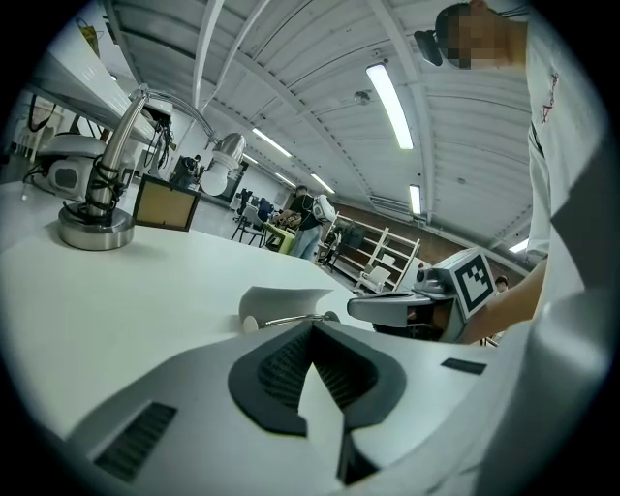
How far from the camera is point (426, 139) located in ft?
4.426

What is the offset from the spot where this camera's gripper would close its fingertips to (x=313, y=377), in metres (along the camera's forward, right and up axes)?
(0.026, -0.003, -0.100)

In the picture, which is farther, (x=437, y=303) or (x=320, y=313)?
(x=320, y=313)

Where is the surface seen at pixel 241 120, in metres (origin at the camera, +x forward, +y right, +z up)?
(2.937, -1.766, 3.294)

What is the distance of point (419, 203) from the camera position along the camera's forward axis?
269.1 centimetres

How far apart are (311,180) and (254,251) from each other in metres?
4.875

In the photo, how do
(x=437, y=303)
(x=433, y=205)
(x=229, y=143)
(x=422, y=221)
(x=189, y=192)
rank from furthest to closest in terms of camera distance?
(x=422, y=221) > (x=433, y=205) > (x=189, y=192) > (x=229, y=143) > (x=437, y=303)

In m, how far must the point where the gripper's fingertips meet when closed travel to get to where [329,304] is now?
0.275

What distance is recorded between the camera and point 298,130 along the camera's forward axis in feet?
9.373

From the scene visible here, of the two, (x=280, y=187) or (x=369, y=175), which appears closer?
(x=369, y=175)

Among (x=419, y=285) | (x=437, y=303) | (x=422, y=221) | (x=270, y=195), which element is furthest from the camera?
(x=270, y=195)

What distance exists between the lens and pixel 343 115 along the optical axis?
1.941 metres

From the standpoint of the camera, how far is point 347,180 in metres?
4.324

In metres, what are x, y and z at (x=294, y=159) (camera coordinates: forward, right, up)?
(4.273, -0.448, 2.772)

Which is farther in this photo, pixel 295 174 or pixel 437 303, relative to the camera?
pixel 295 174

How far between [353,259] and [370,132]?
3503mm

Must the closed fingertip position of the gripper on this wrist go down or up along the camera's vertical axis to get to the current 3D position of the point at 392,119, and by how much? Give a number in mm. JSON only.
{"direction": "up", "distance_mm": 1518}

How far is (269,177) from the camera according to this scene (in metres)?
4.595

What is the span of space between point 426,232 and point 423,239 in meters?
0.268

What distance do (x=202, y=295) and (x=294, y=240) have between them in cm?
190.9

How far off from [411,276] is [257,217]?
3.978 meters

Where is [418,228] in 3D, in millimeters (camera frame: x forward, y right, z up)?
(3872, 3388, 543)

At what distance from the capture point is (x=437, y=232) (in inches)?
134.62

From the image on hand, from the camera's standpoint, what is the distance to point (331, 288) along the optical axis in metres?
0.496

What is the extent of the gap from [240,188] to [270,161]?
1371mm

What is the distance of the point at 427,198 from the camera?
2.562m

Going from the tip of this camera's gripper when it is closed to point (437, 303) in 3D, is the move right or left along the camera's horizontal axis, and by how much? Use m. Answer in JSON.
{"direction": "right", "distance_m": 0.135}
